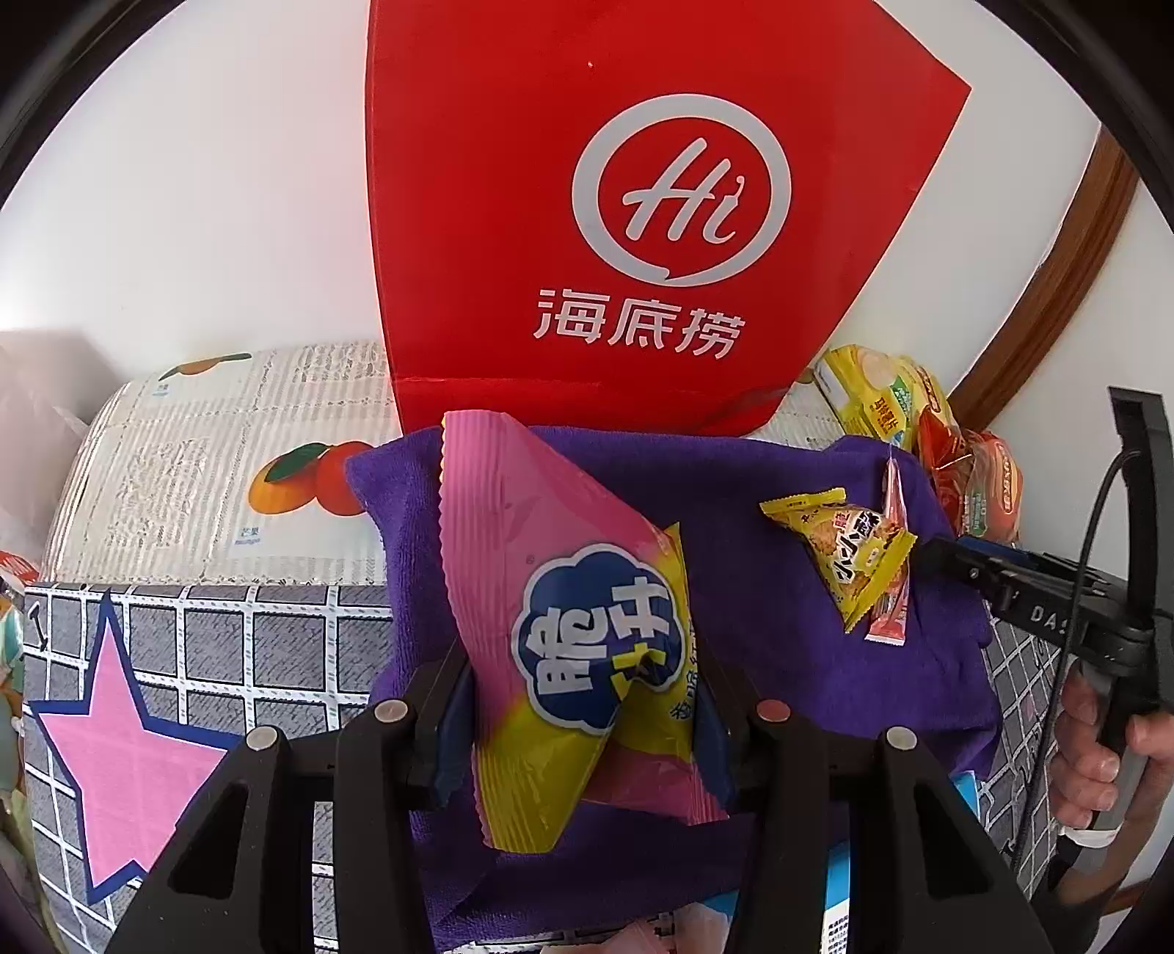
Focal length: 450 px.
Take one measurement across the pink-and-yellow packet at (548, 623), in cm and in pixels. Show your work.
Actual span ~ 4.8 cm
Opposite edges: (460, 637), (687, 602)
Span in pixels = sqrt((687 - 460)**2 + (637 - 602)**2) = 230 px
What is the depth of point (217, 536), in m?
0.183
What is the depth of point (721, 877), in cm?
12.0
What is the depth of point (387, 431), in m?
0.240
